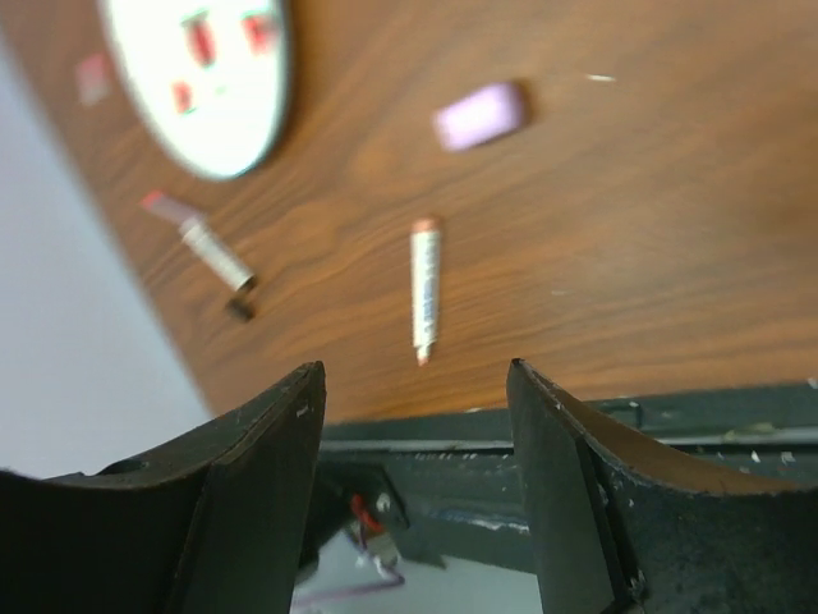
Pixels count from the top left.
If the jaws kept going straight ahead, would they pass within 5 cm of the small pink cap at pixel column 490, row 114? Yes.
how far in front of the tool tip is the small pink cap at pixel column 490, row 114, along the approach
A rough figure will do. Roughly 15 cm ahead of the tips.
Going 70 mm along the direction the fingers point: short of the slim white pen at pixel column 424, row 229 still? Yes.
